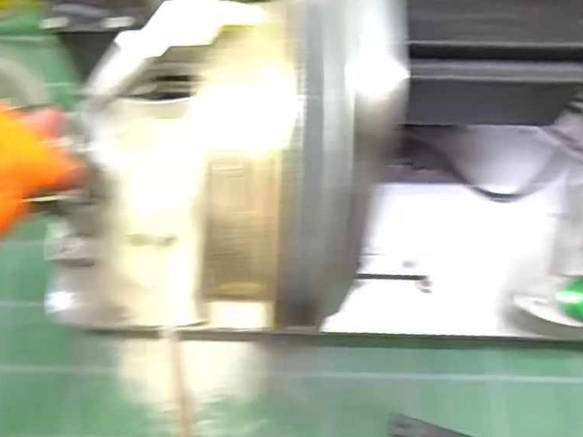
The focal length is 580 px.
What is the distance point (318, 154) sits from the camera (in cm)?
15.5

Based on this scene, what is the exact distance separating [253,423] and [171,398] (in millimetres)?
48

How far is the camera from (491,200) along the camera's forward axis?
348mm

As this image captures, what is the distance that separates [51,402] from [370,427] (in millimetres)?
179

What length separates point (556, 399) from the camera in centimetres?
33.2

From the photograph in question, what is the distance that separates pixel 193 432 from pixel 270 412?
4.4 cm

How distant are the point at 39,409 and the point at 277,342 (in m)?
0.138

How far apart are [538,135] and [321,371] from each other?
0.628 feet

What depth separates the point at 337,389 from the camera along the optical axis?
32.7cm

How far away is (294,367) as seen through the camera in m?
0.330

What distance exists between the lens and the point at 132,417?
0.311m

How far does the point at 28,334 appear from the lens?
0.326 meters

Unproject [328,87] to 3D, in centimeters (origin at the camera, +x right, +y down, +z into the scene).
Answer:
(0.9, -3.4, 15.7)

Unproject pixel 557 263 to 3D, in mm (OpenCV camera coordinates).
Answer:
(152, 27, 343)

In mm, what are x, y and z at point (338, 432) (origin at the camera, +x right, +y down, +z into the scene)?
(26, 120, 321)

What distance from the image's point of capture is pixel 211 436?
31.1cm

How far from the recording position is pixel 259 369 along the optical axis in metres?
0.328

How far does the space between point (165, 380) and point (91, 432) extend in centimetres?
4.8
